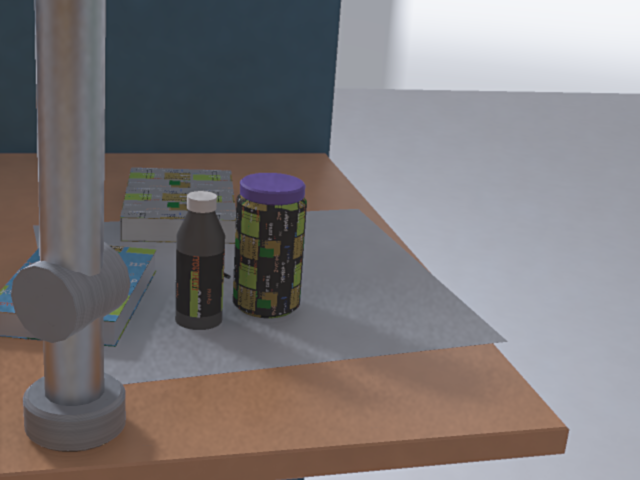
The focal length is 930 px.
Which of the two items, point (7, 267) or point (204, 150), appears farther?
point (204, 150)

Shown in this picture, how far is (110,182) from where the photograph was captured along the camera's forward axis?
1.413 metres

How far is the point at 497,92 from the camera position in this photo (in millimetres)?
6039

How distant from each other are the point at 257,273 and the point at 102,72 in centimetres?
35.9

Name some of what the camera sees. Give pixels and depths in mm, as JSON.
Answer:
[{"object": "book", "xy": [166, 202], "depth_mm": 1246}]

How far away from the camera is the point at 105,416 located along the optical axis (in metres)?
0.759

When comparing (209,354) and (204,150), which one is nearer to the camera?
(209,354)

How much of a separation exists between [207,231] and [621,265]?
8.674 feet

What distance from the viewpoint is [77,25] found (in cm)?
65.0

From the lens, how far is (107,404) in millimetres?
766

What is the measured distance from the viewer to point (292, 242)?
3.237 ft

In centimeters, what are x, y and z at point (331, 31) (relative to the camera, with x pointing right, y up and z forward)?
(2.0, 35.4, 158.5)

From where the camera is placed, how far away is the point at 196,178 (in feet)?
4.438

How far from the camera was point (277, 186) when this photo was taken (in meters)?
0.979

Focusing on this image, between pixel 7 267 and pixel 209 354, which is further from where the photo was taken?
pixel 7 267

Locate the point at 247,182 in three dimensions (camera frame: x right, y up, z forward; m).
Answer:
(-0.077, 0.061, 0.984)

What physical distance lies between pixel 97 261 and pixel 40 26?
7.25 inches

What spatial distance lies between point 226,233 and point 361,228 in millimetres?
202
